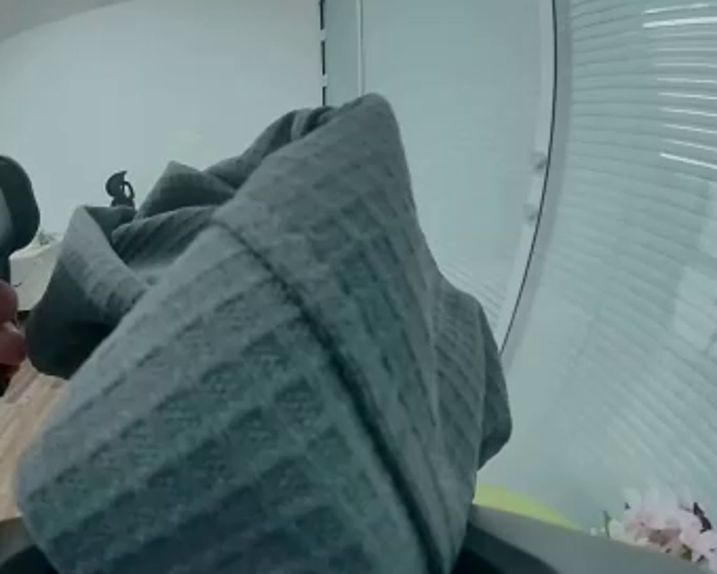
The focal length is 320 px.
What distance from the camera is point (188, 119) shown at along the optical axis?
79.28 inches

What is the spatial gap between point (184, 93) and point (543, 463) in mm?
2742

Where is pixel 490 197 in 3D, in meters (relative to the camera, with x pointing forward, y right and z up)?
(0.757, 0.311, 0.210)

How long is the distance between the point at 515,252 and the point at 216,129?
7.313 feet

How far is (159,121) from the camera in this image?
1.948 m

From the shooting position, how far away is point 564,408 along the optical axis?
571 mm

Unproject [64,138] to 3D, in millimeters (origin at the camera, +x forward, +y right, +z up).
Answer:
(1728, -2156, 1279)

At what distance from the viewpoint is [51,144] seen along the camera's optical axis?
1.702 m

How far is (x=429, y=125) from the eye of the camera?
3.172 ft

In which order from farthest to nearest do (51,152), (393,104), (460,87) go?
1. (51,152)
2. (393,104)
3. (460,87)

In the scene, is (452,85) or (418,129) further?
(418,129)

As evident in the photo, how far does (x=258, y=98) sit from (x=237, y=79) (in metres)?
0.206

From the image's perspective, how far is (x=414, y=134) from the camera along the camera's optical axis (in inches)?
41.57

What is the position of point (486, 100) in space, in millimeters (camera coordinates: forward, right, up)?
(724, 313, 437)

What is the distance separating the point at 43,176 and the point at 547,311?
320.7cm

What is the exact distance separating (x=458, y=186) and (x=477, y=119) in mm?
178

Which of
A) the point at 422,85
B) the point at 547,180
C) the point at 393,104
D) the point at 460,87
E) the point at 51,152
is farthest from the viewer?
the point at 51,152

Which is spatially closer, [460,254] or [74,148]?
[460,254]

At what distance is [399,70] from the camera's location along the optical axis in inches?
42.77

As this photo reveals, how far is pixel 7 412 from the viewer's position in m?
1.022

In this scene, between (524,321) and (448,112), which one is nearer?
(524,321)

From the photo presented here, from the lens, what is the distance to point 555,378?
1.961 ft

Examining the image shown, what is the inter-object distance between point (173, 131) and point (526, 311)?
2.453m
